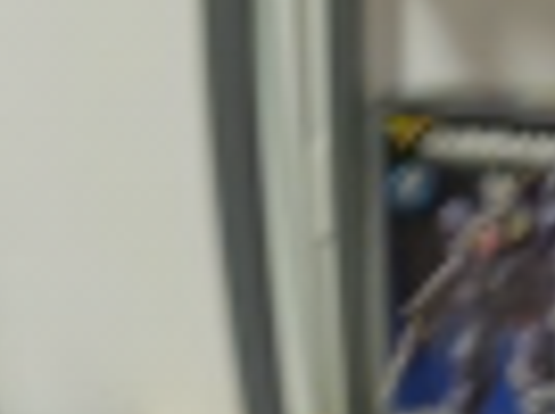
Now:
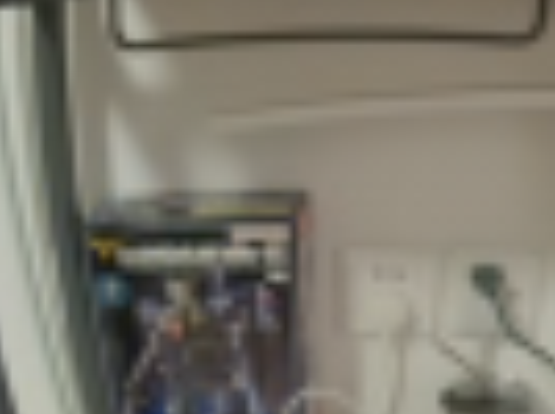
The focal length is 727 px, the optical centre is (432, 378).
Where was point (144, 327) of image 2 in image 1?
[446, 235]
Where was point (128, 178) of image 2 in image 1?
[426, 62]
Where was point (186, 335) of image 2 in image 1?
[500, 249]
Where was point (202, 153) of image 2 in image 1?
[527, 39]
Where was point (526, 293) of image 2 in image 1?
out of view
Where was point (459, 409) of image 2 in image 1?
out of view
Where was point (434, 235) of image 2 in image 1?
out of view
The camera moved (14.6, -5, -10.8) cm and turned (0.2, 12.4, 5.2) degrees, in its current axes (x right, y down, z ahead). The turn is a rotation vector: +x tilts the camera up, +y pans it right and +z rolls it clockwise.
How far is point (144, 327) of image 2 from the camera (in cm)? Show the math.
Same point in image 1: (446, 235)
Lens distortion: too large to triangulate
Depth by eye ≈ 61.4 cm
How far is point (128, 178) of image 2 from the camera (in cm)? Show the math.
Same point in image 1: (426, 62)
Lens distortion: too large to triangulate
Depth by eye ≈ 62.8 cm
